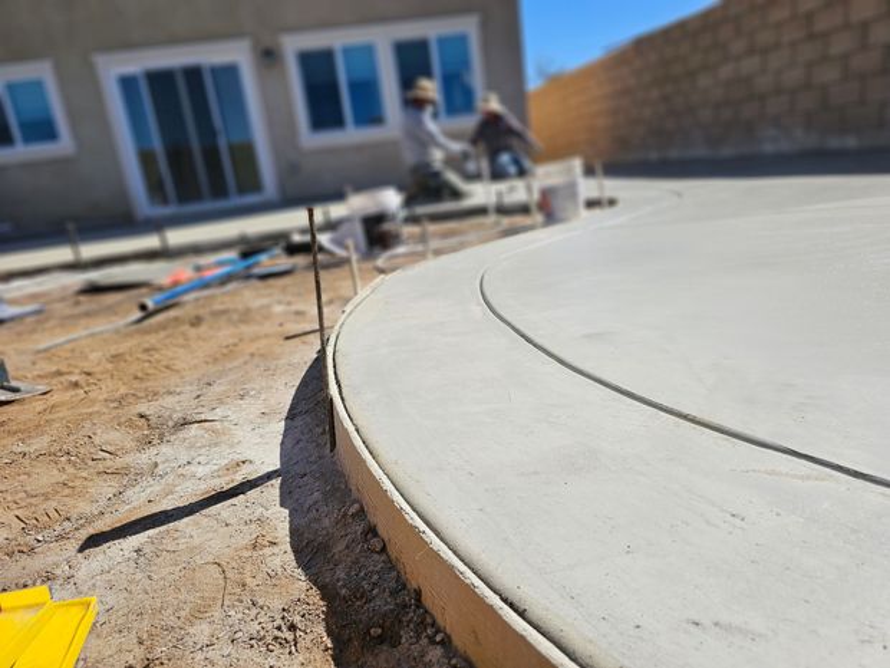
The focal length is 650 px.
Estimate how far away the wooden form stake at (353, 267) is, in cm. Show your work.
Edges: (349, 238), (357, 294)
Physical size ≈ 32.2 cm
Size in pixels = √((357 − 349)² + (294 − 238)²) = 57 px
Depth = focal length × physical size ÷ size in pixels = 650 × 32.2 ÷ 57 = 367.2 cm
